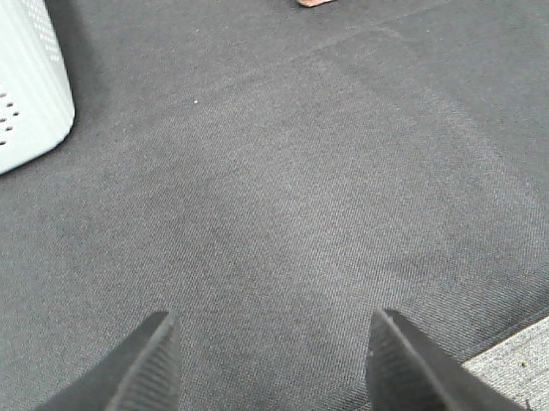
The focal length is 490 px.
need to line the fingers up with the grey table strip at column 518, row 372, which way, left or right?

right

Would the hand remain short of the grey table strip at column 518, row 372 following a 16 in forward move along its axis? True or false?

false

